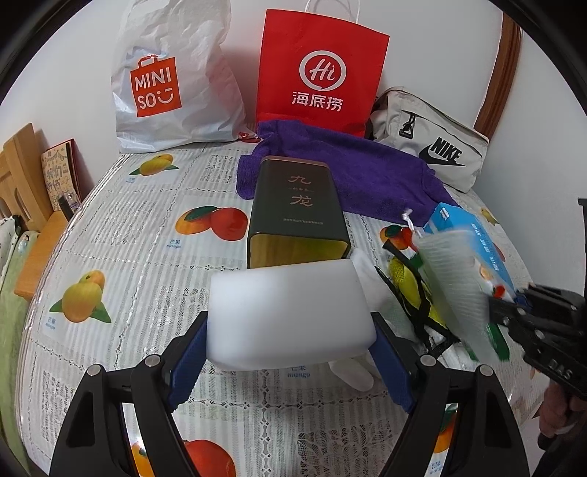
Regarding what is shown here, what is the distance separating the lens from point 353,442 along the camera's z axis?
0.122m

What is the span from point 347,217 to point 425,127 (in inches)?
13.16

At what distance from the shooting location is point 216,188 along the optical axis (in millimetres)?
279

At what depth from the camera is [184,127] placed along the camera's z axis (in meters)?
0.294

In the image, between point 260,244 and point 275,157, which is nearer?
point 260,244

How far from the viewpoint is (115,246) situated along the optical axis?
19.9cm

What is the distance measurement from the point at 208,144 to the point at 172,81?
14.9cm

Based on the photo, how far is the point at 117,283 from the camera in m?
0.174

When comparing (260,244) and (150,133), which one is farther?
(150,133)

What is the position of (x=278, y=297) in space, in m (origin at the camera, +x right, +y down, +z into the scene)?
(-0.005, 0.021, 0.107)

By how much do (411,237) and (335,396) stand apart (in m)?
0.230

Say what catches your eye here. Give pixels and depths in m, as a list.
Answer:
- dark tin [297,209]: 0.178 m
- white foam block [289,311]: 0.103 m

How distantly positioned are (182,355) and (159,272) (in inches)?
5.67

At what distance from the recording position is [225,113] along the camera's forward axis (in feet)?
1.043

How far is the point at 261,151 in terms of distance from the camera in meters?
0.286

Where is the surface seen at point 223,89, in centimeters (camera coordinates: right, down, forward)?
(-10.9, -27.0, 28.4)

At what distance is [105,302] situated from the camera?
158mm

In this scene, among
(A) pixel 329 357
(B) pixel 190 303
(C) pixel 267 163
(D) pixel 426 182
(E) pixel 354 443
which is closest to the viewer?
(A) pixel 329 357
